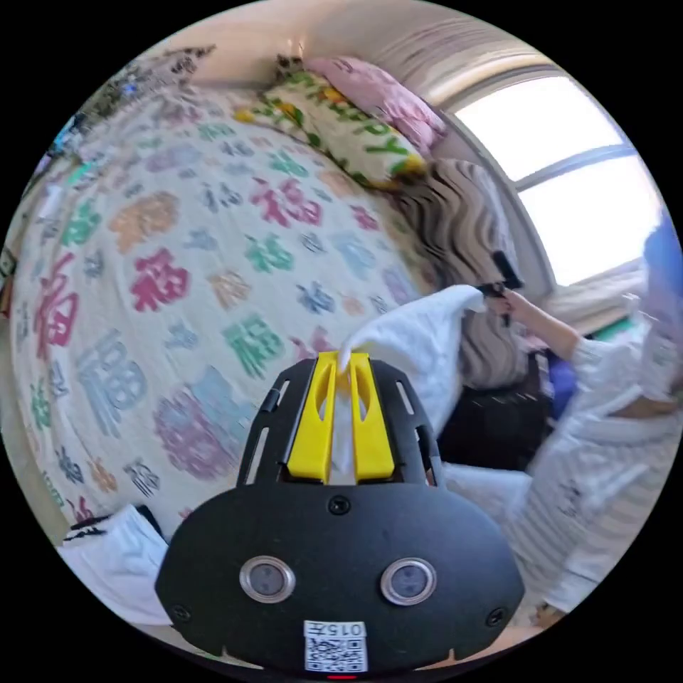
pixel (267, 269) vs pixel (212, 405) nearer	pixel (212, 405)
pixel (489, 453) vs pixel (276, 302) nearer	pixel (276, 302)
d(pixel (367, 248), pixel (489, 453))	91.0 centimetres
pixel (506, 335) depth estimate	68.2 centimetres
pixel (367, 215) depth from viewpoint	65.9 centimetres
